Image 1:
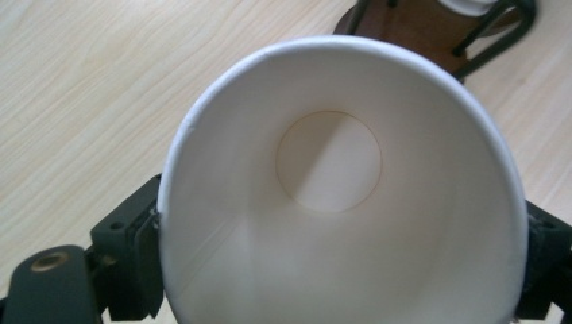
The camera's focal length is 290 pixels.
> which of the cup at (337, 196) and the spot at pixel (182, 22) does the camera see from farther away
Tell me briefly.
The more distant is the spot at pixel (182, 22).
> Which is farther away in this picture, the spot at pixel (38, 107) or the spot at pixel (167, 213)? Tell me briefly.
Probably the spot at pixel (38, 107).
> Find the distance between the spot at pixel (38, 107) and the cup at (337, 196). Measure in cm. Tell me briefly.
~23.5cm
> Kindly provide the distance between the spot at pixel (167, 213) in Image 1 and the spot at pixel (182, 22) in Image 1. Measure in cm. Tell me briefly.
Looks like 21.8cm.
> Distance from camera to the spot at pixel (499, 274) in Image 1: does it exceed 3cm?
yes
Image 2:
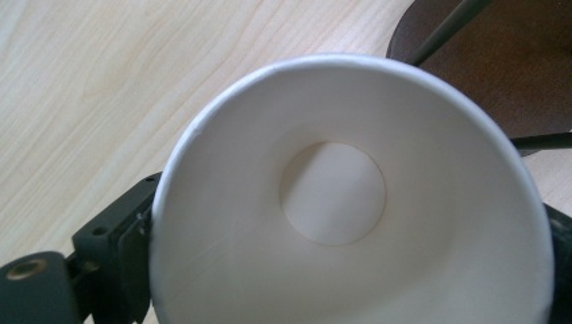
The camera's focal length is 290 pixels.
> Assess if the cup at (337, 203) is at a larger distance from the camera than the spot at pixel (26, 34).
no
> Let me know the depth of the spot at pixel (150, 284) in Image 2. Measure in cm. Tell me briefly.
Close to 6.4cm.
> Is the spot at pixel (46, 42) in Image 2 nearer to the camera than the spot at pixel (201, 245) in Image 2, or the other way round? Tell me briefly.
The spot at pixel (201, 245) in Image 2 is the nearer one.
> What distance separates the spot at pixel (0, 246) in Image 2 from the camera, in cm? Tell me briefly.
The camera is 19.2cm from the spot at pixel (0, 246) in Image 2.
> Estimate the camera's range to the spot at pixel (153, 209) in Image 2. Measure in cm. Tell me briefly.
I'd say 6.6cm.
